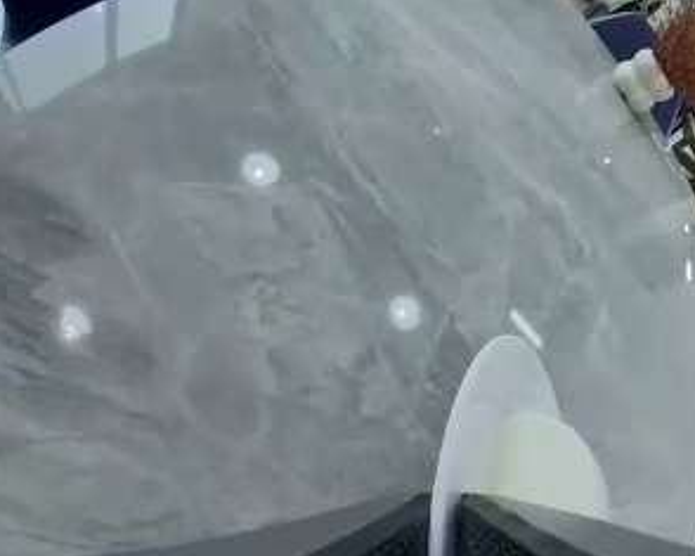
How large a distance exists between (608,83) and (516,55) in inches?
11.16

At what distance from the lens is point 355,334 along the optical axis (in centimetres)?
15.0

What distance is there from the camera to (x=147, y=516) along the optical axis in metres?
0.101

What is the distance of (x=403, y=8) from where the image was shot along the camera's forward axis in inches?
9.86

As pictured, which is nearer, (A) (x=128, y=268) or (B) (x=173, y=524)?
(B) (x=173, y=524)

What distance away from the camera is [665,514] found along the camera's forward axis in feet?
0.640

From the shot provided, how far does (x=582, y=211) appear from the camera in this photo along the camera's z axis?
0.263 metres

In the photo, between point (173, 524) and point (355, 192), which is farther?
point (355, 192)

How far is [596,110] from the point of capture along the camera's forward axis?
0.367 meters

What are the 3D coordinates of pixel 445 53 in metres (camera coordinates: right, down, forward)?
(0.066, -0.176, 0.251)

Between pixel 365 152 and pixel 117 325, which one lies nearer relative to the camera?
pixel 117 325

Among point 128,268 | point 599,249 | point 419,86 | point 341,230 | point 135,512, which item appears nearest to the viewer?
point 135,512

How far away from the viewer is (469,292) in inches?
7.14

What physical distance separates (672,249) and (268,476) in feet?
1.753

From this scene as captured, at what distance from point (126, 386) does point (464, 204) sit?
0.184 m

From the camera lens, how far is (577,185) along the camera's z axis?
0.896 ft

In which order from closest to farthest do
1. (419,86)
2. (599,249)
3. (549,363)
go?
(549,363), (419,86), (599,249)

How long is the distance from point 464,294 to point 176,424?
0.465 ft

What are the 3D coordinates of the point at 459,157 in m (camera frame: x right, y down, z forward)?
(0.067, -0.077, 0.214)

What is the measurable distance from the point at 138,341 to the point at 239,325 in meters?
0.035

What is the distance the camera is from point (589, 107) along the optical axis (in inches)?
14.01

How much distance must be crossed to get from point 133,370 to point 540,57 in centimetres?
45.2

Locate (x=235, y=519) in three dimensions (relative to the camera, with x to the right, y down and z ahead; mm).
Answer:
(-43, 81, 110)
